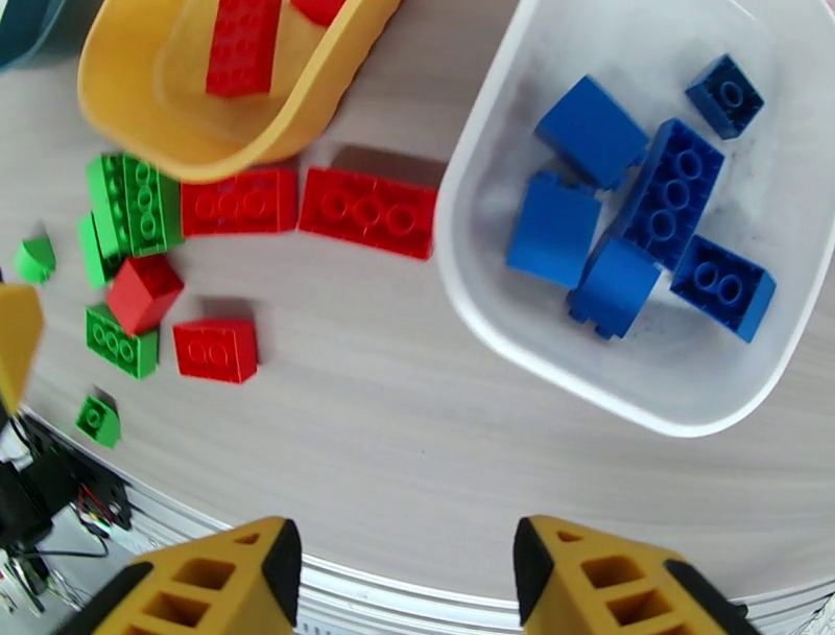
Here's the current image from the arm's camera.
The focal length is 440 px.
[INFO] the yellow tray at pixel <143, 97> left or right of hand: left
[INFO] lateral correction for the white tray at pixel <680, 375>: right
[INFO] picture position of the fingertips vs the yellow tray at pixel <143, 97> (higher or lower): lower
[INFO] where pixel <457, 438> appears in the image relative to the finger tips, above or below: above
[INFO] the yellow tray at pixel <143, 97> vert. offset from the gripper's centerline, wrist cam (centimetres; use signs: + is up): +11
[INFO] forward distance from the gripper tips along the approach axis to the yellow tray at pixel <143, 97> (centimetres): 18
